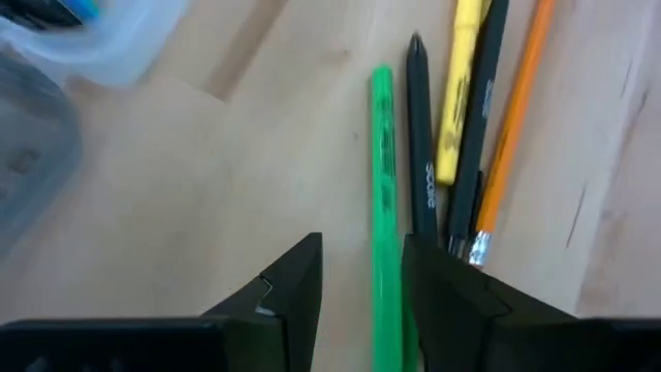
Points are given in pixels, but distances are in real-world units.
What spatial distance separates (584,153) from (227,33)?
0.183 m

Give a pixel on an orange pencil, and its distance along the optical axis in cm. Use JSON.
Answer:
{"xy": [511, 124], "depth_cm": 16.1}

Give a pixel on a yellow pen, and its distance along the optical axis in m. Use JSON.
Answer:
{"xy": [460, 94], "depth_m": 0.153}

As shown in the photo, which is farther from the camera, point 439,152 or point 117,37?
point 439,152

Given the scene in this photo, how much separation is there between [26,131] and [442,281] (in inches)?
6.14

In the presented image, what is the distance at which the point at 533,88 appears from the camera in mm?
170

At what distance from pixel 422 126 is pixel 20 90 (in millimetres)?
160

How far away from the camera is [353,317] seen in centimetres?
13.5

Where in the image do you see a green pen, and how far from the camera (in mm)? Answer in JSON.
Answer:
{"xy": [382, 208], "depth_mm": 137}

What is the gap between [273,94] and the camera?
146 mm

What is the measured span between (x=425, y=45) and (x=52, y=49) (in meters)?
0.147

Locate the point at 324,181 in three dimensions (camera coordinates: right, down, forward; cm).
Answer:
(-0.4, -0.4, 14.3)

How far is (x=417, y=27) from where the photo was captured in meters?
0.164

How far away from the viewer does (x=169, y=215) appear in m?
0.130

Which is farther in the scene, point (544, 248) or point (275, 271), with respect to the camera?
point (544, 248)

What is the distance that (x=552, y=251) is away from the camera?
0.510ft

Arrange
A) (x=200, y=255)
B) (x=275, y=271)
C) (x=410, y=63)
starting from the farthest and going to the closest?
(x=410, y=63), (x=200, y=255), (x=275, y=271)

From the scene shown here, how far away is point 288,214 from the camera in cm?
13.8

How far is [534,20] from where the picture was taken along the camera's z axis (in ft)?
0.583

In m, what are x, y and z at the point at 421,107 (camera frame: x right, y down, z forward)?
(0.039, -0.036, 0.147)
